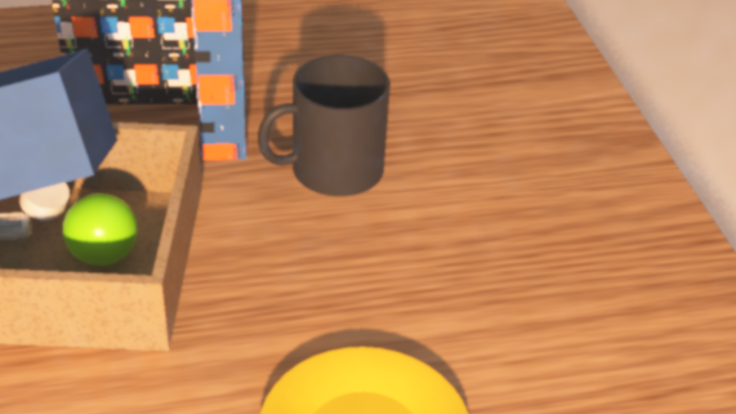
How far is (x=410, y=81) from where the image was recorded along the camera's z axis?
1162 mm

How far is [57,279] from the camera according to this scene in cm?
80.8

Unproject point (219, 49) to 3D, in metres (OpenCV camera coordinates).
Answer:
(-0.133, -0.141, 0.962)

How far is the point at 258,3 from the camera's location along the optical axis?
50.09 inches

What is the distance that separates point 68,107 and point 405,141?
14.83 inches

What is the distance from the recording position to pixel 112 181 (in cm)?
99.2

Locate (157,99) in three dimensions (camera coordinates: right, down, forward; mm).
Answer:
(-217, -110, 1104)

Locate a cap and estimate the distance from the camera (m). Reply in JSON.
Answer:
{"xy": [45, 201], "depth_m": 0.935}

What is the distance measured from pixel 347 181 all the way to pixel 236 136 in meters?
0.118

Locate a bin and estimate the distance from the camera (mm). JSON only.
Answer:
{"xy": [1, 134], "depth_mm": 818}

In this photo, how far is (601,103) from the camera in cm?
114.7

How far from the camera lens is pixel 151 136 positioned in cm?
95.7

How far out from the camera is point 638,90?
2.344m

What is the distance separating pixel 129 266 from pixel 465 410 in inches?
12.57

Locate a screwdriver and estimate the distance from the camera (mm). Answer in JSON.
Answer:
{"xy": [1, 226], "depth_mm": 925}

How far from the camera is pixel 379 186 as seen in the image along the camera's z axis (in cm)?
102.6

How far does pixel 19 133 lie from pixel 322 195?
0.299m
